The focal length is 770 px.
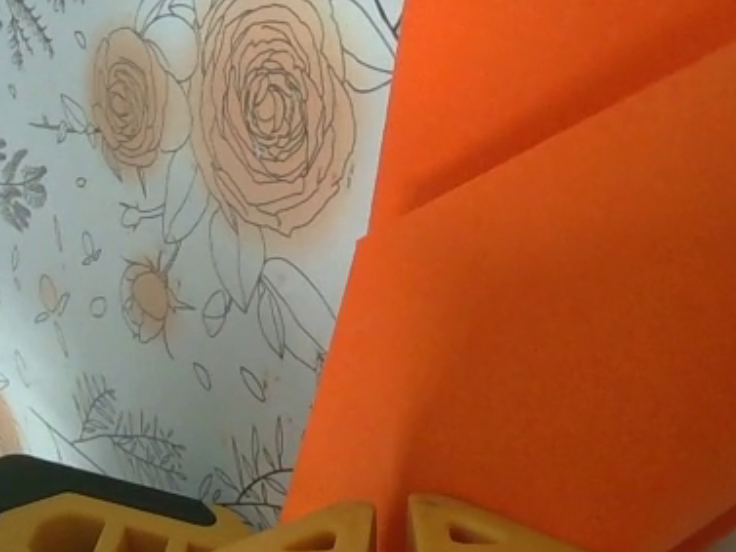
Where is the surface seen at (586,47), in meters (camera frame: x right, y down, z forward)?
(0.022, -0.023, 0.076)

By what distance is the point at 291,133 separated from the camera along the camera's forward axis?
11.5 centimetres

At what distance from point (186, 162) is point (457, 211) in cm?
6.9

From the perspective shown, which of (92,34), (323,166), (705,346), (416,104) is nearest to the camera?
(705,346)

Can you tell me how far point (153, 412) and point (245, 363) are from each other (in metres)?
0.039

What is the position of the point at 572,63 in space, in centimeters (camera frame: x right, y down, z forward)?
(2.1, -2.2, 7.7)

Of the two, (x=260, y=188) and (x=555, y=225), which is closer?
(x=555, y=225)

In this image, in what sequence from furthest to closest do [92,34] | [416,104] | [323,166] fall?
[92,34]
[323,166]
[416,104]

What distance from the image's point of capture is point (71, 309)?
18.2 cm

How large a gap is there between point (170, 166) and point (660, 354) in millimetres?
97

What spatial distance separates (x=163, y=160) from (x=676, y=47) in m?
0.098

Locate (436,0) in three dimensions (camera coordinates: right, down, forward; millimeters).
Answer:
(8, -31, 85)

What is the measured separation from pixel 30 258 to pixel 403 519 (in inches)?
5.39

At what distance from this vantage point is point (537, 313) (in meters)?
0.079

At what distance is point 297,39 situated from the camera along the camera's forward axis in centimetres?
11.1

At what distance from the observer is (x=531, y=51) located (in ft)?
0.260

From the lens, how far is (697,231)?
0.222 ft

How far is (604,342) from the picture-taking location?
75 mm

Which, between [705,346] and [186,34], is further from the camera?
[186,34]

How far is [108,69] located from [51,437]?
106mm

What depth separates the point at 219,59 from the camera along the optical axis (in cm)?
12.4

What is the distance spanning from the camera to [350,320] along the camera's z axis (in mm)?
98

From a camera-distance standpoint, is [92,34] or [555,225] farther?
[92,34]
